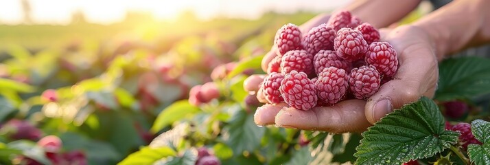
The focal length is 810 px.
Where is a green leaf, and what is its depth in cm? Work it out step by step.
Position in the image: (173, 114)
Endpoints: (150, 129), (193, 105)
Span in the image = √((193 − 150)² + (129 − 105)²) = 49 px
Physical span ≈ 4.9 cm
Distance = focal length × physical span ÷ span in the image = 810 × 4.9 ÷ 49 = 81.0 cm
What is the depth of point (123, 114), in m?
1.014
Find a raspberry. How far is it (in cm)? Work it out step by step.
Position in the image: (298, 91)
Endpoints: (285, 75), (311, 107)
Span in the image = √((311 − 285)² + (107 − 75)²) = 41 px
Physical span ≈ 2.7 cm
Distance = focal length × physical span ÷ span in the image = 810 × 2.7 ÷ 41 = 53.3 cm
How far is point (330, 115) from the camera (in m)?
0.538
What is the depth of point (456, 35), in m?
0.706
